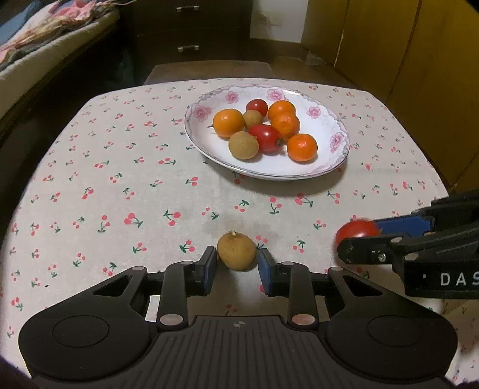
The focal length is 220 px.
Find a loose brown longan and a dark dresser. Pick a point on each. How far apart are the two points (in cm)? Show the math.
Loose brown longan: pixel (236, 251), depth ≈ 14.8 cm
Dark dresser: pixel (192, 33), depth ≈ 77.1 cm
Difference in the image plane ≈ 80.7 cm
Depth difference = 77.1 - 14.8 = 62.3 cm
Total distance = √(difference in the image plane² + depth difference²) = √(80.7² + 62.3²) = 101.9 cm
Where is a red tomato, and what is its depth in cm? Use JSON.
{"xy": [356, 232], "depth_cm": 14.5}
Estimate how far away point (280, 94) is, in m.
0.29
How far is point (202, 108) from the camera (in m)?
0.26
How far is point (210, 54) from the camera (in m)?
0.88
